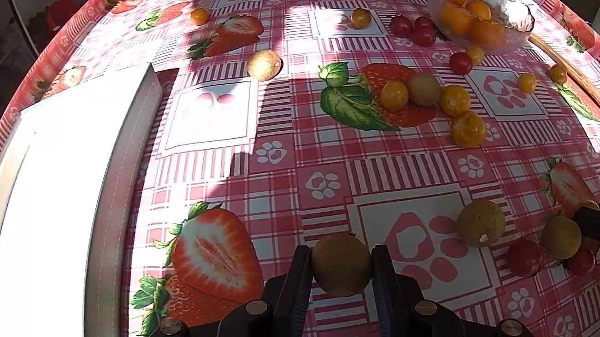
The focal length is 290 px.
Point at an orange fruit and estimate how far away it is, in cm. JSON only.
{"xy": [453, 99], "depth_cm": 18.3}
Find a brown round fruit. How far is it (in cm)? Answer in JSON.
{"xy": [340, 257], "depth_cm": 10.8}
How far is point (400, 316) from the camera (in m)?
0.08
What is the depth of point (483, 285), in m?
0.13
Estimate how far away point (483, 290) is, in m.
0.13
